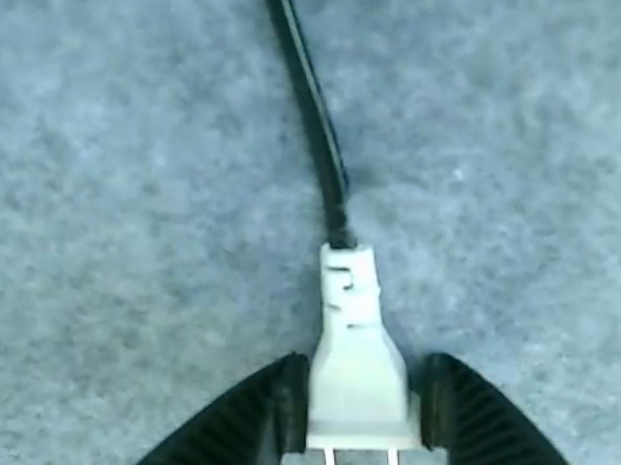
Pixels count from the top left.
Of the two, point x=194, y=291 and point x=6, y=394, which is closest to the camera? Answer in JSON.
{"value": "point x=194, y=291"}
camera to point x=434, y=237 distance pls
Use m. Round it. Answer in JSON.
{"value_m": 0.10}
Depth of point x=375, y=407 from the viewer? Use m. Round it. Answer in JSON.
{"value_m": 0.11}
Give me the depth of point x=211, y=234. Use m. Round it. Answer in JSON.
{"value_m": 0.11}
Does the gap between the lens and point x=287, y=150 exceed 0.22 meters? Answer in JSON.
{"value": false}
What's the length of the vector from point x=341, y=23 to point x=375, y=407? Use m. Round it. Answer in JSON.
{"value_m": 0.07}
